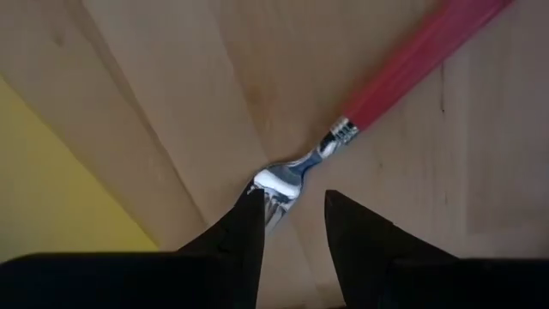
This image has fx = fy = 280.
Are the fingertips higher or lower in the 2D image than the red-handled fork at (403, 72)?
lower
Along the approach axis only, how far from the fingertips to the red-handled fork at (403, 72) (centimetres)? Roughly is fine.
3 cm
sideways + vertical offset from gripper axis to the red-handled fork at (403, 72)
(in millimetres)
44 mm right, 49 mm up
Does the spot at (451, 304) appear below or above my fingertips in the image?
below
